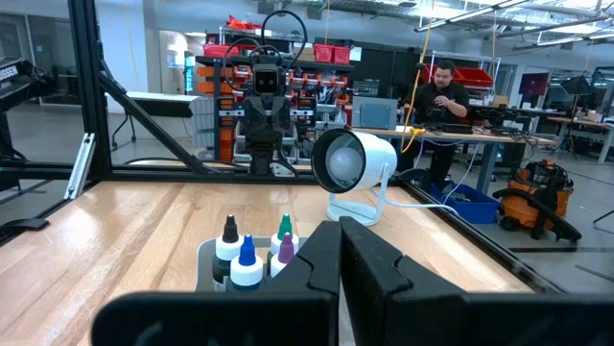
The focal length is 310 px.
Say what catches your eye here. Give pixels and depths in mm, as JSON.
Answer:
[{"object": "person", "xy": [443, 87], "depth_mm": 2640}]

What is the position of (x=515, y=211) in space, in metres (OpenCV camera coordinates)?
(1.680, 0.297, 2.509)

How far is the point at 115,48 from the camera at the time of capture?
13.818 feet

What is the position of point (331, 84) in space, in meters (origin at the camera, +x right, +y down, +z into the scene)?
(0.166, -0.658, 2.256)

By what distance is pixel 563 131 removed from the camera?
4.687 m

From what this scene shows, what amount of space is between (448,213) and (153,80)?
184.41 inches

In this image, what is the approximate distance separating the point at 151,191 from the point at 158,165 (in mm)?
127

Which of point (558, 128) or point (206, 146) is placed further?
point (558, 128)

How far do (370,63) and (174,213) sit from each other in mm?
4006

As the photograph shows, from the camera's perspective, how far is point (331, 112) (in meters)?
2.287

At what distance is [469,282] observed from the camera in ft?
1.406

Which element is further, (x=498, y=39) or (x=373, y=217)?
(x=498, y=39)

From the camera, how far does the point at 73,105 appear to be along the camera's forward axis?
417.3 cm

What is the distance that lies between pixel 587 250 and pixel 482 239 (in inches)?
103.30

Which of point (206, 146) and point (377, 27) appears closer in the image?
point (206, 146)

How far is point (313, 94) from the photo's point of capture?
2.259 metres

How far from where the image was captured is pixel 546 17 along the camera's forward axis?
4.517 m

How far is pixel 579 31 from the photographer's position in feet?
14.878
